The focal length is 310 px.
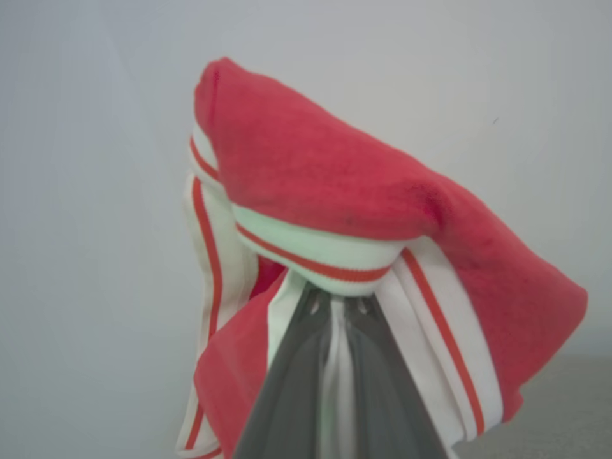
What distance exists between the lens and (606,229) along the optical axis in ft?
1.305

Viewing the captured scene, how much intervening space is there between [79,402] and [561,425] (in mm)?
689

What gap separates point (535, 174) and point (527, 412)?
1.057 feet

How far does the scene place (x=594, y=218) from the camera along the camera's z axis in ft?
1.302

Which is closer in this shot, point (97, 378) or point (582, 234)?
point (582, 234)

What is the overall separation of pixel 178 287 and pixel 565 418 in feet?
2.140

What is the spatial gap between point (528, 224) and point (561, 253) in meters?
0.075

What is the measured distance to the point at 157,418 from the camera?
0.633 metres

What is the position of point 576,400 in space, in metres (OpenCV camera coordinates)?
(0.364, 0.233, 0.379)

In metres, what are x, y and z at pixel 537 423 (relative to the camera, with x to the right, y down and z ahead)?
(0.295, 0.251, 0.367)

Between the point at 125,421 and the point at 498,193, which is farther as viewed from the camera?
the point at 125,421

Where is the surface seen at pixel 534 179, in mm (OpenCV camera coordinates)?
(321, -70, 404)

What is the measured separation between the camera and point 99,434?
0.541m

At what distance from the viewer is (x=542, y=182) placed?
1.314 ft

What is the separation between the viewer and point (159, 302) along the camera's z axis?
2.029 feet

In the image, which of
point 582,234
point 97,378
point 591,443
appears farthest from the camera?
point 97,378

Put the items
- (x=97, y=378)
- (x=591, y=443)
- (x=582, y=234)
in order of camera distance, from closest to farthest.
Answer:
1. (x=591, y=443)
2. (x=582, y=234)
3. (x=97, y=378)

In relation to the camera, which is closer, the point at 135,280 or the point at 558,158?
the point at 558,158

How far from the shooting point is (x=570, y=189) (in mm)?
391

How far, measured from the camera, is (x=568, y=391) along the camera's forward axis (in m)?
0.391

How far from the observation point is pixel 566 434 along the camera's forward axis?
0.347 meters

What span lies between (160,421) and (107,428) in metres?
0.106

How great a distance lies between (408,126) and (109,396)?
2.126ft
